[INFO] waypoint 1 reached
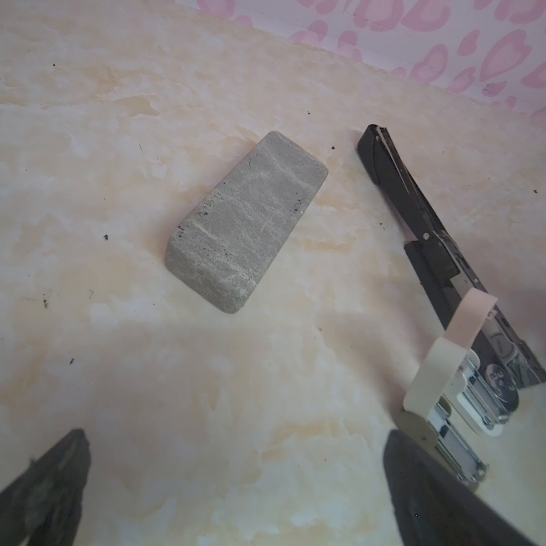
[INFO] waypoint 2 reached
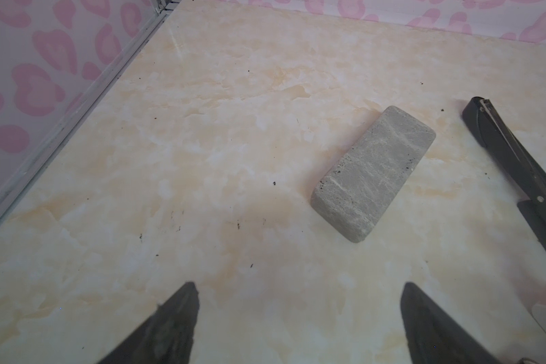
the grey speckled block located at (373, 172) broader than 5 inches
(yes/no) No.
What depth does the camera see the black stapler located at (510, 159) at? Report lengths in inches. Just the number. 10.8
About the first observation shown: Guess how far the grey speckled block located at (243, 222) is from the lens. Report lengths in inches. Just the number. 8.7
